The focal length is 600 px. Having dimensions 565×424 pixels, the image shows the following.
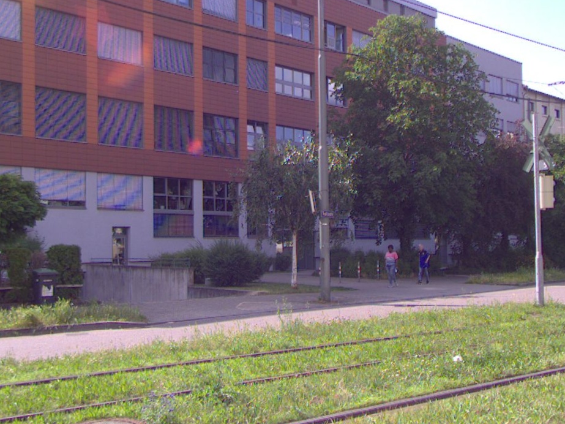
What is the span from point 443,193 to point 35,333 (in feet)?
73.2

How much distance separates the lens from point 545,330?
9.68m

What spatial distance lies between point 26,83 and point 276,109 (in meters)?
17.5

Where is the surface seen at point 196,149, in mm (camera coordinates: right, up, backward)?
(-5524, 3868, -38718)

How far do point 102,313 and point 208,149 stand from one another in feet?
87.0

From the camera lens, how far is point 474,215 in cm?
3636

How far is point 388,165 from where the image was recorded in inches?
1169

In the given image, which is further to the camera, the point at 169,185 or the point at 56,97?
the point at 169,185

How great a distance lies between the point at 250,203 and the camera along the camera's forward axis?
21272 mm

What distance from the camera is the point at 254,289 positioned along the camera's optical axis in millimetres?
20685

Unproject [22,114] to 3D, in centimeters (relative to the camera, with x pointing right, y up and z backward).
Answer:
(-1372, 494, -3153)

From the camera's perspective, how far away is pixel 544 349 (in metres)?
7.95

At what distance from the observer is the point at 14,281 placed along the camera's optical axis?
1620cm

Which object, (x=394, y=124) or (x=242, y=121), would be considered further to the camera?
(x=242, y=121)

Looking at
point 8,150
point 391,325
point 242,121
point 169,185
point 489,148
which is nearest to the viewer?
point 391,325

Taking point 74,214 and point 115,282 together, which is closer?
point 115,282

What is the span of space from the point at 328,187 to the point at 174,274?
775cm

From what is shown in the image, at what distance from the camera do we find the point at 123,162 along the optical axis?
3528 cm

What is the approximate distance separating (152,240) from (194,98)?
923 centimetres

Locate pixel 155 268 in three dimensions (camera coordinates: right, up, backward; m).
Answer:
(-5.72, -2.44, -26.98)

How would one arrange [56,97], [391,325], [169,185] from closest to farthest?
1. [391,325]
2. [56,97]
3. [169,185]

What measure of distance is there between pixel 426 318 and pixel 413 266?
21.1 metres

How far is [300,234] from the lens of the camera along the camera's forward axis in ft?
75.5
